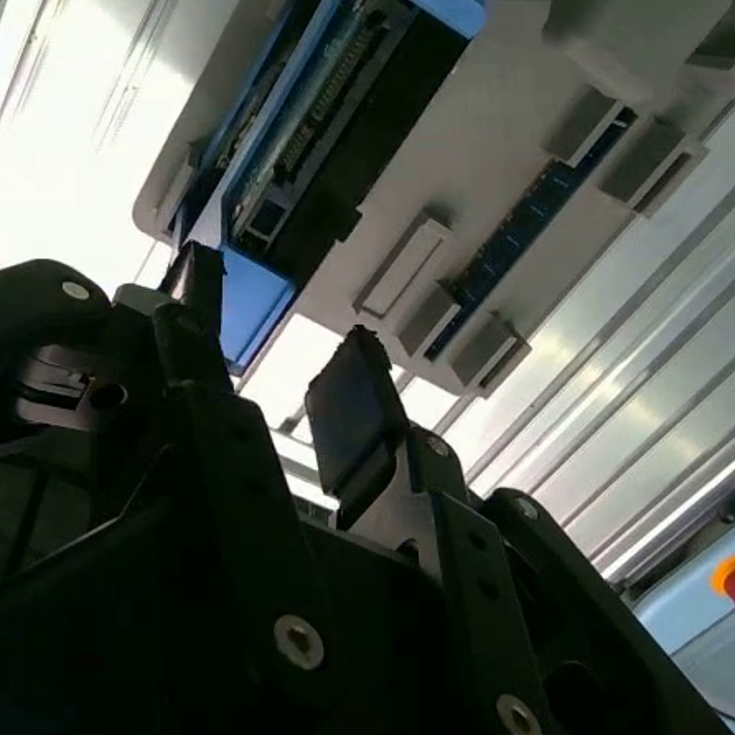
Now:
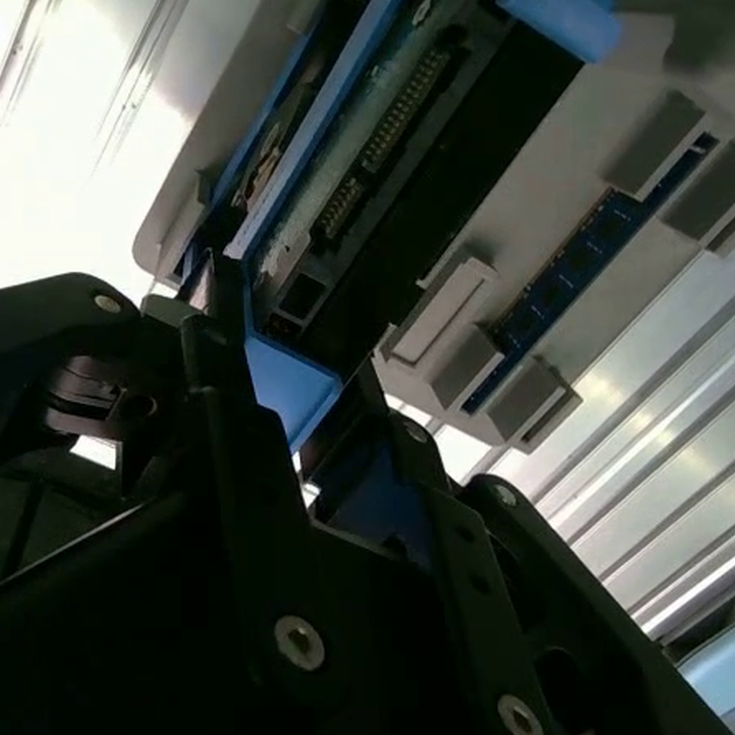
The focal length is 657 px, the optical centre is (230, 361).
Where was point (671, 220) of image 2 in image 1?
[604, 186]
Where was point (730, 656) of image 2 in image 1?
[680, 592]
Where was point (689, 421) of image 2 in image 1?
[634, 374]
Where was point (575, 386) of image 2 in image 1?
[530, 340]
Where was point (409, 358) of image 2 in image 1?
[378, 311]
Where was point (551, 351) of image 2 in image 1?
[505, 307]
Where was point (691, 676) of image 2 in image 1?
[648, 616]
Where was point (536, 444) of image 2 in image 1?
[492, 389]
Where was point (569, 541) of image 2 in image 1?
[532, 488]
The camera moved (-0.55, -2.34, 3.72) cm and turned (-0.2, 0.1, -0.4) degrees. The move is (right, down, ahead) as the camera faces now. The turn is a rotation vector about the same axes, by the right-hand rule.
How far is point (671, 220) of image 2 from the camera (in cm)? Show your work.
Same point in image 1: (604, 186)
Lens distortion: small
With the camera's turn undone = (604, 186) rotated by (0.2, -0.1, 0.4) degrees = (604, 186)
Parallax in x = 604 - 671 = -67 px
Pixels from centre = 604 - 230 = 374 px
Depth = (focal length * move right - pixels from centre * move ahead) / parallax = (657 * (-0.55) - 374 * 3.72) / (-67) = (-361.35 - 1391.28) / (-67) = -1752.63 / (-67) = 26.2 cm
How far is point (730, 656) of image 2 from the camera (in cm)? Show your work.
Same point in image 1: (680, 592)
Lens distortion: too large to triangulate
Estimated depth ~ 37.4 cm
